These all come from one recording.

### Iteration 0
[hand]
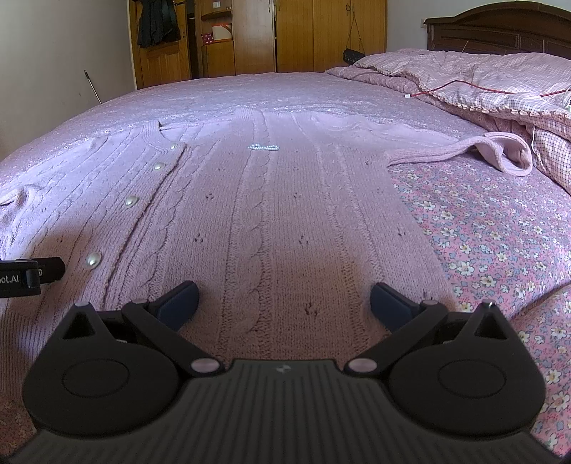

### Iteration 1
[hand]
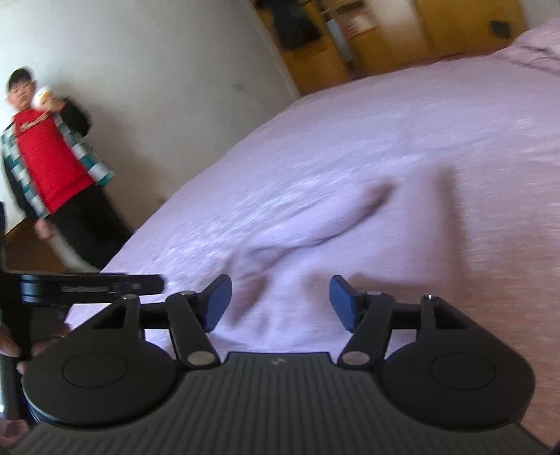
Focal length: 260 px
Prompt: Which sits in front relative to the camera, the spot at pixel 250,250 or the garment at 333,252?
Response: The garment at 333,252

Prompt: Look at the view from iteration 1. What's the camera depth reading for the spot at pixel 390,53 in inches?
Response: 82.7 inches

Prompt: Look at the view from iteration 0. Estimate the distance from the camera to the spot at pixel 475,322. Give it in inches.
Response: 2.5 inches

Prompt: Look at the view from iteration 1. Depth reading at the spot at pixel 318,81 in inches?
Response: 116.8 inches

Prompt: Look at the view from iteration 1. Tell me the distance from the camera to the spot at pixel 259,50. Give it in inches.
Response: 108.1 inches

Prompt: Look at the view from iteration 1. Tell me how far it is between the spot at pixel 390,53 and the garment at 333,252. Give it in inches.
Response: 106.1 inches

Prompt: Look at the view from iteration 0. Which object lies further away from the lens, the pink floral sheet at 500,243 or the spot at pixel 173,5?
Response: The spot at pixel 173,5

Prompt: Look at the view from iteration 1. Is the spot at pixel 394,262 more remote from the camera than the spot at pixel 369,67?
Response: No

